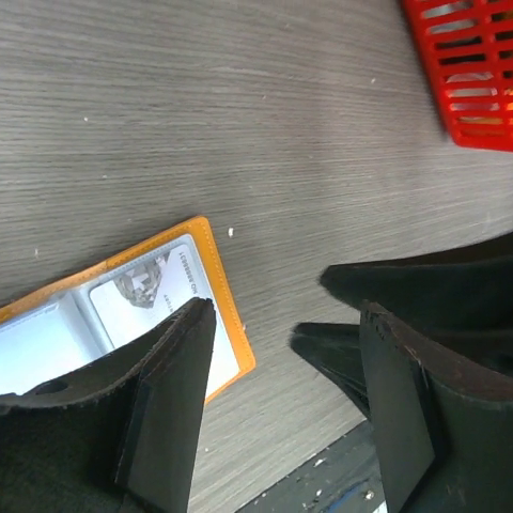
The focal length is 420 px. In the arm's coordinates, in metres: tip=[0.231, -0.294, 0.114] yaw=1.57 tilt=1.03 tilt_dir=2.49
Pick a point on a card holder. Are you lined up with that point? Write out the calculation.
Card holder: pixel (45, 336)
Where the gripper would land, going straight down: (162, 279)
Gap right in the picture ~ -0.054 m
Gap up in the picture ~ -0.018 m
Picture right, in the arm's axes = (cos(yaw), sin(yaw)) = (cos(1.57), sin(1.57)) = (0.001, 1.000)
Picture up, in the arm's axes = (-sin(yaw), cos(yaw)) = (-1.000, 0.001)
Move = gap right * picture right + gap up * picture up = -0.054 * (0.001, 1.000) + (-0.018) * (-1.000, 0.001) = (0.018, -0.054) m
New position = tip + move = (0.231, -0.294) + (0.018, -0.054) = (0.249, -0.348) m
Distance to move = sqrt(0.018**2 + (-0.054)**2) = 0.057 m
Lined up (within 0.02 m)? 0.057 >= 0.02, so no
